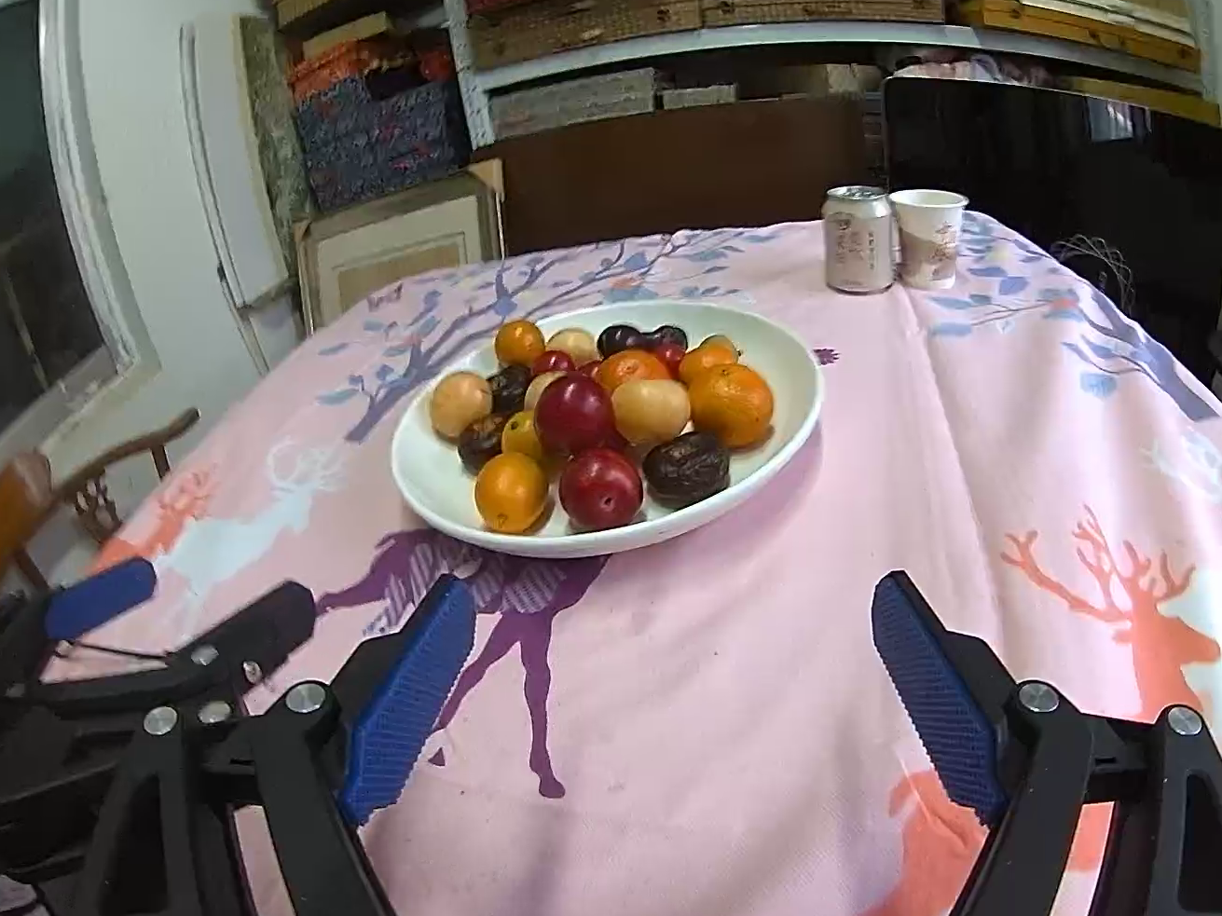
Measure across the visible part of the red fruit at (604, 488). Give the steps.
True span ≈ 3.8 cm
Edges: (559, 488), (642, 488)
Span in the image = 642 − 559 = 83 px
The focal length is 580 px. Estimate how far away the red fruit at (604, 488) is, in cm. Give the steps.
Distance from the camera = focal length × true span / span in the image = 580 × 3.8 / 83 = 26.6 cm
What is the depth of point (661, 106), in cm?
116.6
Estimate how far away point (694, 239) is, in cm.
67.1
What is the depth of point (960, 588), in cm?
21.7
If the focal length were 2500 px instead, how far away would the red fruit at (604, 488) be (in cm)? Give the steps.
Distance from the camera = focal length × true span / span in the image = 2500 × 3.8 / 83 = 114.5 cm
